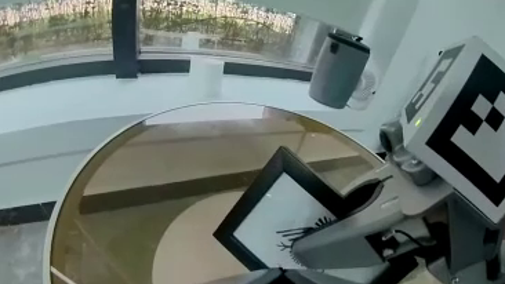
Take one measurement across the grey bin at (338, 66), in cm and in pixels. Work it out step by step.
True size ≈ 19.7 cm
Opposite edges: (315, 61), (361, 78)
Size in pixels = √((361 - 315)² + (78 - 61)²) = 49 px
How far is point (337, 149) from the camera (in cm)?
54.2
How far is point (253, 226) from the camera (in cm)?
17.5
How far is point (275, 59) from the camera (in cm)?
96.4
